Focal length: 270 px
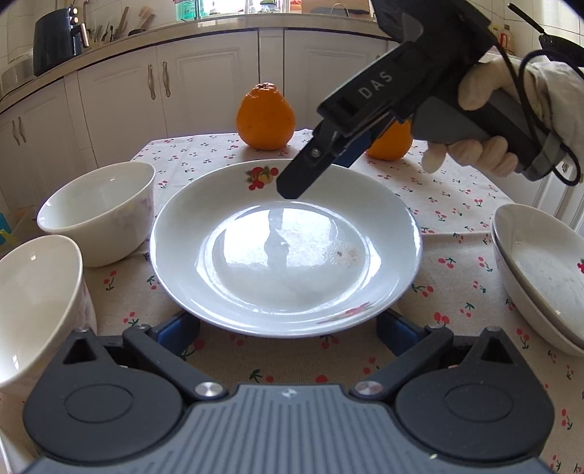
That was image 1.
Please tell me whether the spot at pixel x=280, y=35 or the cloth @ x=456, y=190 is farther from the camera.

the spot at pixel x=280, y=35

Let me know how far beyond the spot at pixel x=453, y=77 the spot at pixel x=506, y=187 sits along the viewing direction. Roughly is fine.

595 mm

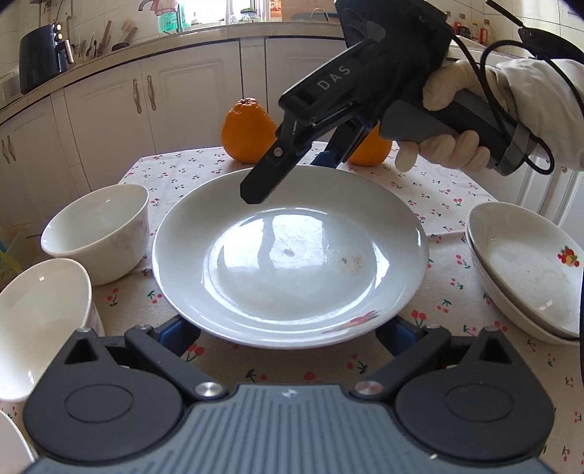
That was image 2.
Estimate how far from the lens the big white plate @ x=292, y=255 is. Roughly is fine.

192 mm

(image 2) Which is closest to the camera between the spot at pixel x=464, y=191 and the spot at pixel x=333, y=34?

the spot at pixel x=464, y=191

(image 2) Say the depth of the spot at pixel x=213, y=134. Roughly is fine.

955 mm

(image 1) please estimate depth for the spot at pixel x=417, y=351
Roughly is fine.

75 mm

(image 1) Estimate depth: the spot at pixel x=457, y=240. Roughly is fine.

215 mm

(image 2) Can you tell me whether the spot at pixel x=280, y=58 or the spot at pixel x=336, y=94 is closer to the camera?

the spot at pixel x=336, y=94

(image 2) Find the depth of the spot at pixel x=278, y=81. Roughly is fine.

863 mm

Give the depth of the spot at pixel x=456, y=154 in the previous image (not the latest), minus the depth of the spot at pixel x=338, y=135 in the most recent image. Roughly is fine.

-67 mm

